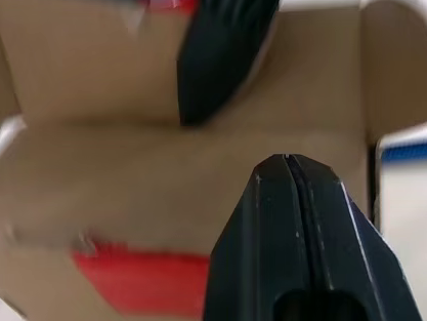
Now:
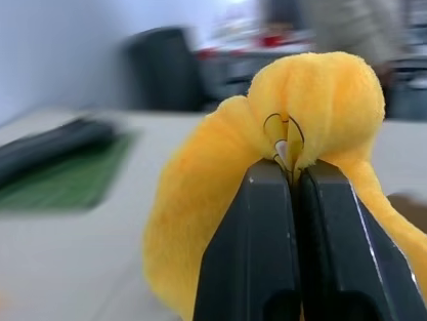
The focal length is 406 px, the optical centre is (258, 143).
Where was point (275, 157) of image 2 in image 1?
moved
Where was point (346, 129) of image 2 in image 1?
out of view
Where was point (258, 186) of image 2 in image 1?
on the gripper
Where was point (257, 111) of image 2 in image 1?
moved
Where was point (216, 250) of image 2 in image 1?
on the gripper
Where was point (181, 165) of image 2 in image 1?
moved
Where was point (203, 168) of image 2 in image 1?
out of view
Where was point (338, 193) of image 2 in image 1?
on the gripper
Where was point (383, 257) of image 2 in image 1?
on the gripper
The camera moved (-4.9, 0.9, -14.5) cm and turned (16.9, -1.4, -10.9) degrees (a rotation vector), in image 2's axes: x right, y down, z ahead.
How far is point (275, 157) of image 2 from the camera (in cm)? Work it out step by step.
In image 1: it moved, so can't triangulate
Depth: about 9.7 cm
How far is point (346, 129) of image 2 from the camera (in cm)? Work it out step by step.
In image 1: out of view, so can't triangulate
Depth: about 10.0 cm
